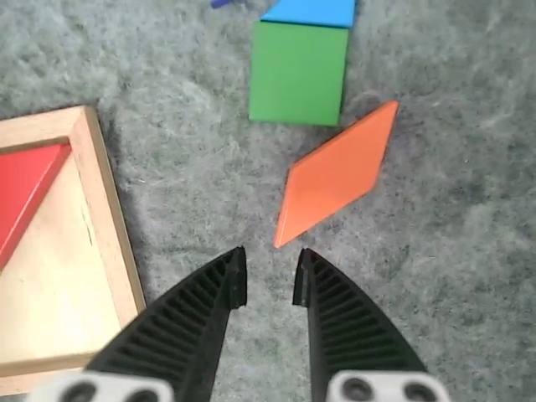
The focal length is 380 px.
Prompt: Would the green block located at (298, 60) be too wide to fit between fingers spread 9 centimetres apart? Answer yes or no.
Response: no

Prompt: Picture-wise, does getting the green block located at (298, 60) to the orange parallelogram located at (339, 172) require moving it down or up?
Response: down

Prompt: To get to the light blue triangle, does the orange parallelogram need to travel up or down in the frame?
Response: up

